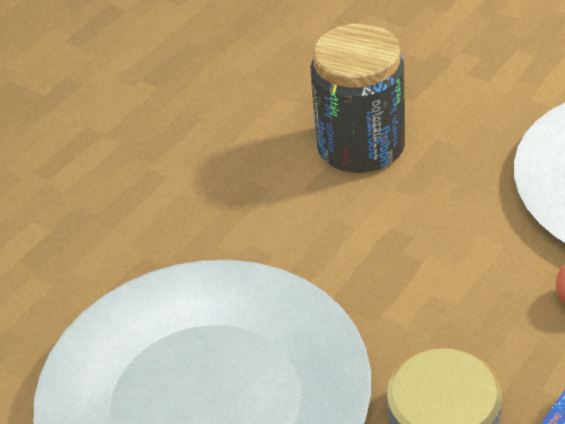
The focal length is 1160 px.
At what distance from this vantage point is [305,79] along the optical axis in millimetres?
1186

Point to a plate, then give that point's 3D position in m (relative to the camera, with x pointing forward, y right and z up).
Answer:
[202,395], at (0.909, -0.063, -0.144)

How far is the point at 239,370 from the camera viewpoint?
92.3 centimetres

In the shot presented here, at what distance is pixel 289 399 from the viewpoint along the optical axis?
89.9cm

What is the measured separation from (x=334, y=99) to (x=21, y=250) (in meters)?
0.312

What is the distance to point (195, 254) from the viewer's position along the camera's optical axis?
1024 mm

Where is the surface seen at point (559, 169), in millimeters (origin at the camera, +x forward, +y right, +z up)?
(1050, 253, 39)

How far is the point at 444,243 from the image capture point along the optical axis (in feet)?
3.306

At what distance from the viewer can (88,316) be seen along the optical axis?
3.128 ft

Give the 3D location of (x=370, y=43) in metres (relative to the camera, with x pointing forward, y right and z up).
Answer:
(1.026, 0.078, 0.149)

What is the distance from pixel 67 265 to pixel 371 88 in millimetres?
311

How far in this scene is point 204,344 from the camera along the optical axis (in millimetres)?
945

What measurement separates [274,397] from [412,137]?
0.328 metres

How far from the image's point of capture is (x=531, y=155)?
1.056 meters

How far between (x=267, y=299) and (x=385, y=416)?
146mm

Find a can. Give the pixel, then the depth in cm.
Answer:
[444, 405], 84.5 cm
